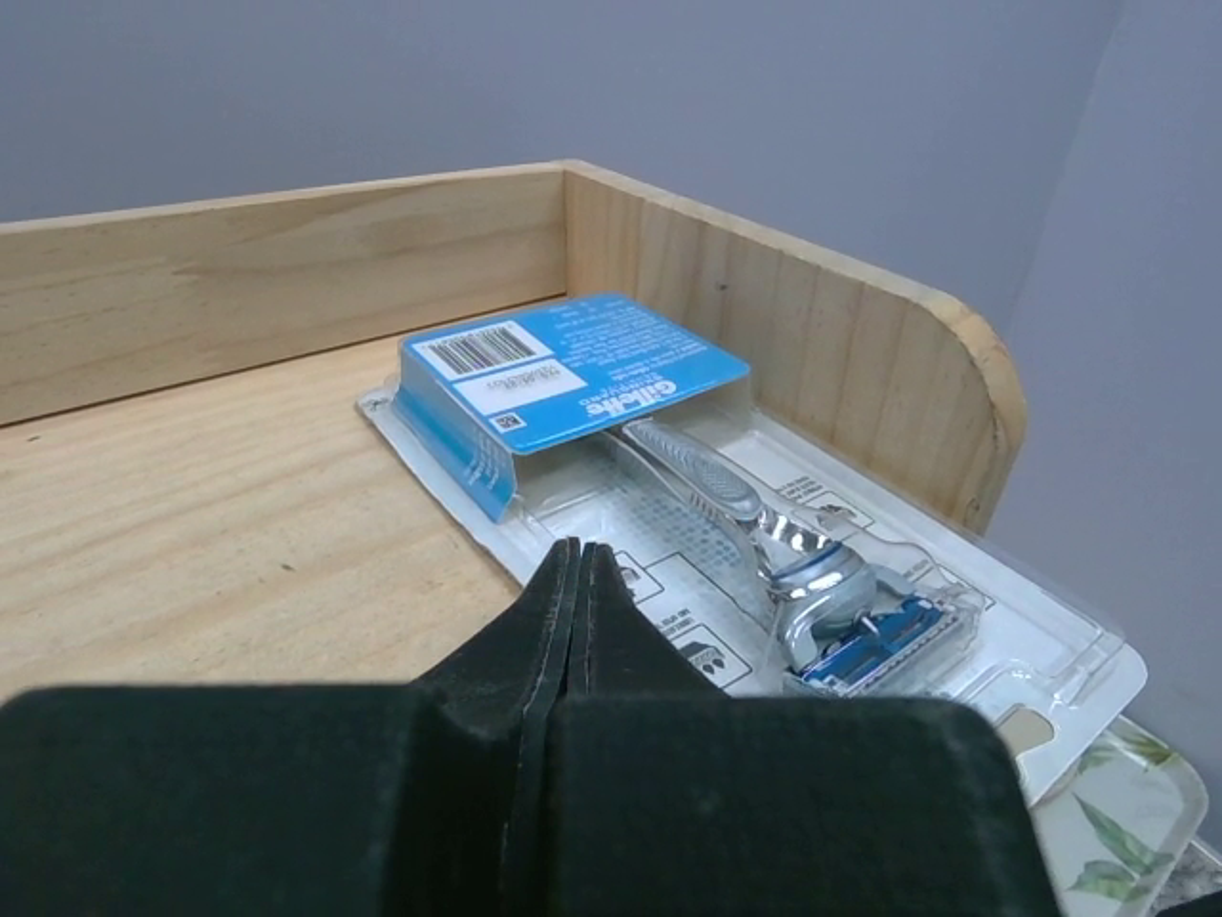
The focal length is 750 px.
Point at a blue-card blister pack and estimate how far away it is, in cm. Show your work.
Position in the image: (583, 419)
Edge pixels: (402, 343), (1102, 731)
Apparent size = sqrt((1102 - 402)**2 + (731 - 343)**2) = 800 px
Actual size ~ 19.5 cm
Depth = focal length * actual size / apparent size = 750 * 19.5 / 800 = 18.3 cm
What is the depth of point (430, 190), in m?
0.259
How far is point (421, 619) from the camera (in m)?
0.161
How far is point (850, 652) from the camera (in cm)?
15.1
